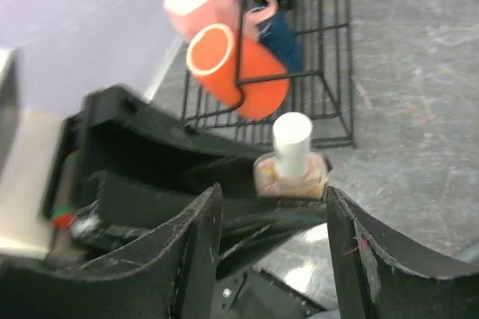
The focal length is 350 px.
How broad is the white cap seen at x=293, y=126, in millimeters? Roughly is fine. 15 mm
distance camera the orange cup seen at x=211, y=54
Give it in millimeters. Roughly is fine. 356 mm
